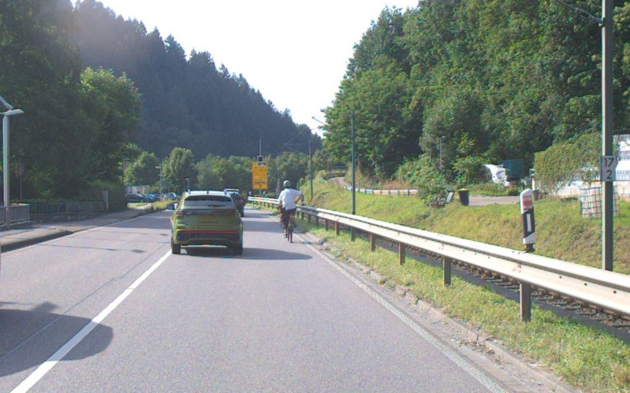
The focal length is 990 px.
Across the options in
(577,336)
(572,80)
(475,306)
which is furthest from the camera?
(572,80)

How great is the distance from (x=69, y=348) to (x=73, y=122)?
135 ft

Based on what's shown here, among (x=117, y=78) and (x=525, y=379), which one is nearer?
(x=525, y=379)

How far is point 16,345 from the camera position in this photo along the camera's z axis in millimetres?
9535

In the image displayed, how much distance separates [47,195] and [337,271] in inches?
1536

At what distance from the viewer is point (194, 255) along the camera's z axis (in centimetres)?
2342

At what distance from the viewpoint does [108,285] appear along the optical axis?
15.8 metres

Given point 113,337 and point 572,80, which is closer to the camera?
point 113,337

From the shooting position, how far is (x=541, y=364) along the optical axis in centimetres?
858

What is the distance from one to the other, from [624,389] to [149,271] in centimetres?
1245

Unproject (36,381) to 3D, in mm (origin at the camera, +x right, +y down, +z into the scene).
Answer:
(-2240, 1416, 7837)

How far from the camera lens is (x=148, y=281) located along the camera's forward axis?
1653 cm

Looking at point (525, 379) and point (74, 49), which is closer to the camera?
point (525, 379)

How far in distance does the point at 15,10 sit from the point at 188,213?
105 feet

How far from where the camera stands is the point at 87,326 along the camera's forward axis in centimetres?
1094

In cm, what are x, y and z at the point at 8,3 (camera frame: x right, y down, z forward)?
(-1662, -999, 5276)

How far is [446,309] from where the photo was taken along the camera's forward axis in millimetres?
12345

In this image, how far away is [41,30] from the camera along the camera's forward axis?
164 feet

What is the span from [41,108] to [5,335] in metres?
41.2

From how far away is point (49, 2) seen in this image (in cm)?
5297

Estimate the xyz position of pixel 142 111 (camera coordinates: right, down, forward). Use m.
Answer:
(-12.80, -5.98, 72.57)

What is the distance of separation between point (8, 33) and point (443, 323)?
137 ft

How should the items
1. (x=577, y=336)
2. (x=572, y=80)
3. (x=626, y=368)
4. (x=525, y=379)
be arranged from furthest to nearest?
1. (x=572, y=80)
2. (x=577, y=336)
3. (x=525, y=379)
4. (x=626, y=368)
